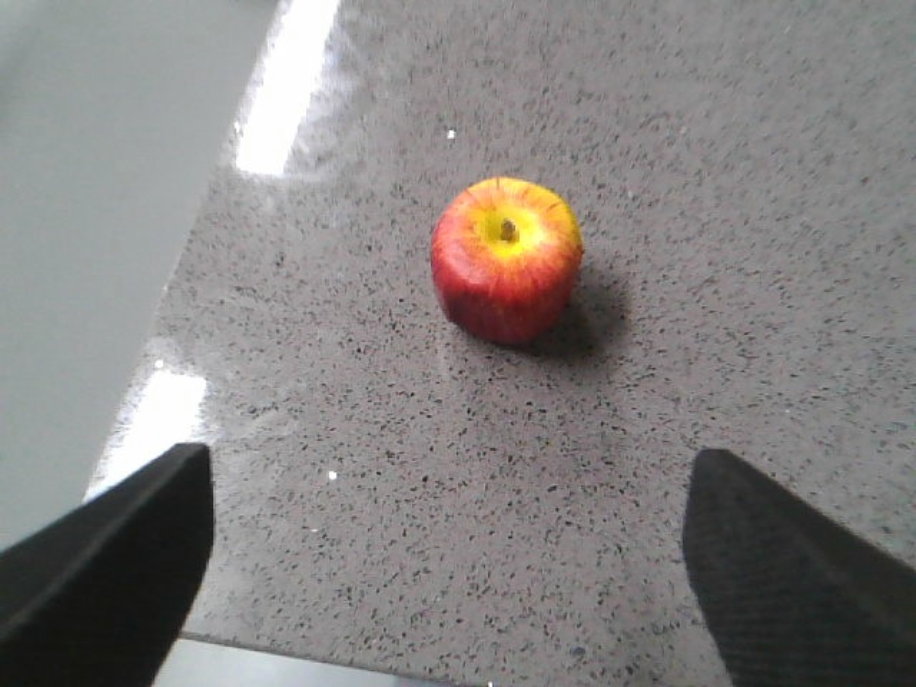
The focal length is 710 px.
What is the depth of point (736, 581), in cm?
9.9
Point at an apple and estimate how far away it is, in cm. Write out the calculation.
Location: (507, 239)
Edges: (478, 335), (529, 181)
Size in the image = sqrt((529 - 478)^2 + (335 - 181)^2) = 162 px
True size ≈ 7.2 cm
Distance = focal length * true size / size in the image = 710 * 7.2 / 162 = 31.6 cm
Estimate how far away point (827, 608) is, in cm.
7.8
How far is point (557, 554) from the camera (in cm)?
30.0
